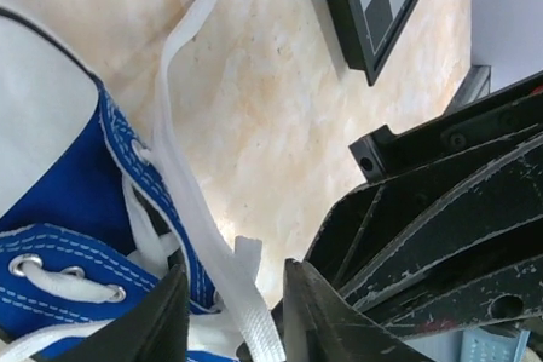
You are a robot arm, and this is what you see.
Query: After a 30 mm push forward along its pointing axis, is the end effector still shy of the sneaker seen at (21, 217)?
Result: no
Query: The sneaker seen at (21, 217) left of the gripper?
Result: yes
